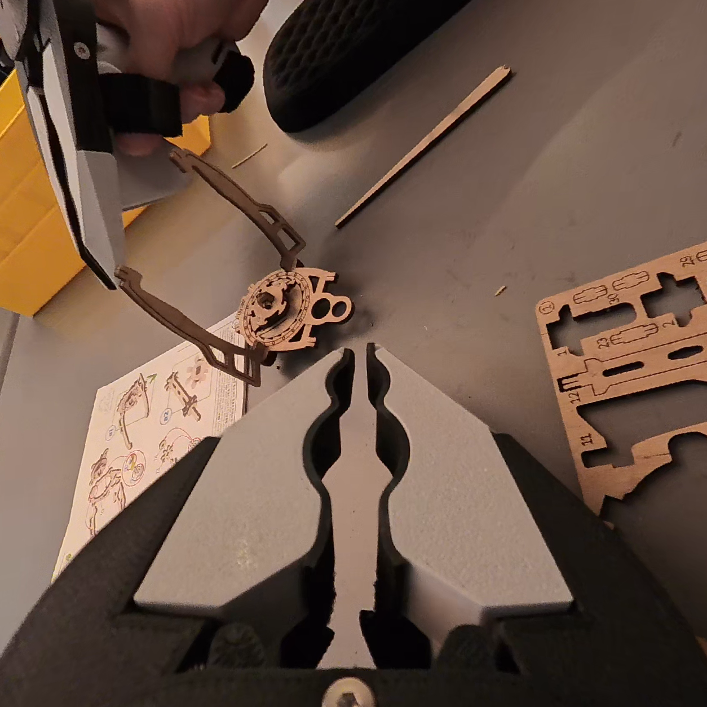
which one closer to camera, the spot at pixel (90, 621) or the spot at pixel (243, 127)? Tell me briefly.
The spot at pixel (90, 621) is in front.

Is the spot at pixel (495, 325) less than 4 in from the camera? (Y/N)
N

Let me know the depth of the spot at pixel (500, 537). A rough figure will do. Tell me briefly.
Depth: 3 in.

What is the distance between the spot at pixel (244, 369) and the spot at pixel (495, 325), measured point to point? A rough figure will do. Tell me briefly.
Looks like 5 in.

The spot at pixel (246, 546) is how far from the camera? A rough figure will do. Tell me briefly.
The spot at pixel (246, 546) sits about 3 in away.

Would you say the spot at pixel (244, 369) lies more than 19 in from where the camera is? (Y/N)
N

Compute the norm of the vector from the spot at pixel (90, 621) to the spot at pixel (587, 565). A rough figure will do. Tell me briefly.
My estimate is 3 in.

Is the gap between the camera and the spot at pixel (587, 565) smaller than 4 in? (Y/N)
Y

